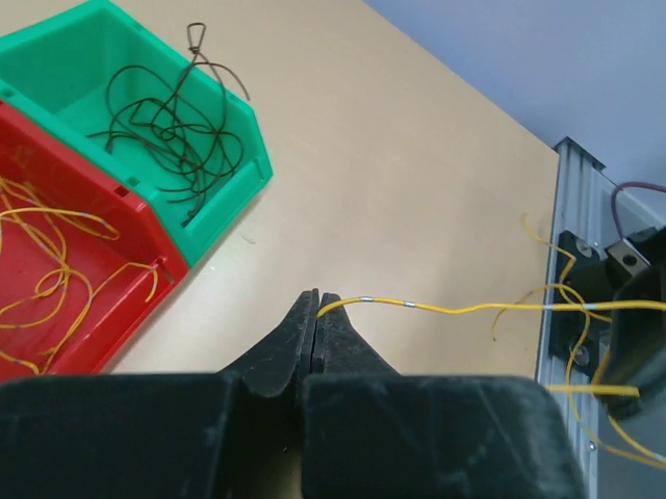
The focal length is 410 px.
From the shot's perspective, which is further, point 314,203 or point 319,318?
point 314,203

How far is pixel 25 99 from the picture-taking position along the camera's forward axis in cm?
24.8

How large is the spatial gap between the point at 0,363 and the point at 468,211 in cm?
47.1

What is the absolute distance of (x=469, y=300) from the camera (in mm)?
446

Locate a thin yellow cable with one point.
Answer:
(437, 307)

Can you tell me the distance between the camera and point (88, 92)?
0.343 m

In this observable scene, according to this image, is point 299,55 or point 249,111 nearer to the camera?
point 249,111

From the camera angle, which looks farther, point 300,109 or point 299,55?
point 299,55

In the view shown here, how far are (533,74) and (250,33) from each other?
17.17 inches

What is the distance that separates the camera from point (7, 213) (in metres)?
0.273

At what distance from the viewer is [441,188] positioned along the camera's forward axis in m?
0.505

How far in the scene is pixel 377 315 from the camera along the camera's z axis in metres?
0.387

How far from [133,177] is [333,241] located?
19.5cm

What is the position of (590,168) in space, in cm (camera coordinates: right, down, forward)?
(44.3, -15.1, 70.2)

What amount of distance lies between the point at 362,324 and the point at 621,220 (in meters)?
0.556

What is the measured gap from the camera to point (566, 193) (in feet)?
2.068

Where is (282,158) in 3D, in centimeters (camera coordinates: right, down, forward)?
(-5.5, -9.9, 41.6)

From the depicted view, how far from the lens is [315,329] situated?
0.346 feet
